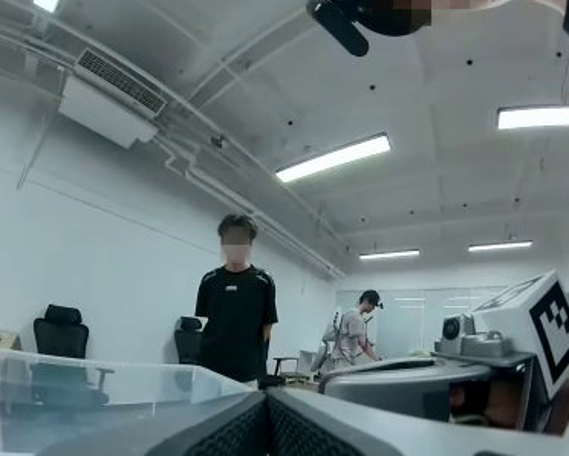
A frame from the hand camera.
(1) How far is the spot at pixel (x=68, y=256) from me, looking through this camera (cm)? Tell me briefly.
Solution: Approximately 165 cm.
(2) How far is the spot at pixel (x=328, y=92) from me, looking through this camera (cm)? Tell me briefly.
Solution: Approximately 248 cm.
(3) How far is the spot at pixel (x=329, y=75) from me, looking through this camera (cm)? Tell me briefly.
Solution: Approximately 229 cm.
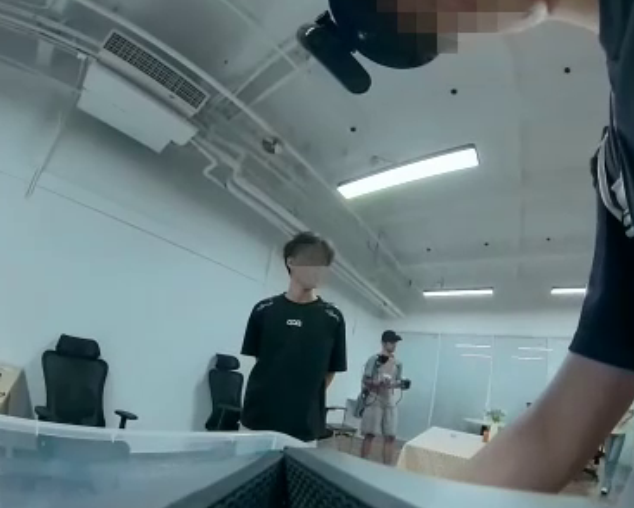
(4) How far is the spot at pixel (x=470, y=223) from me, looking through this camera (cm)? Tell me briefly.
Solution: Approximately 397 cm.
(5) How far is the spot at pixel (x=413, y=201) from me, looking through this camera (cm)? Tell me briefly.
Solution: Approximately 376 cm.
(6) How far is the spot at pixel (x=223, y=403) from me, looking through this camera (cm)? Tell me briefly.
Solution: Approximately 199 cm.
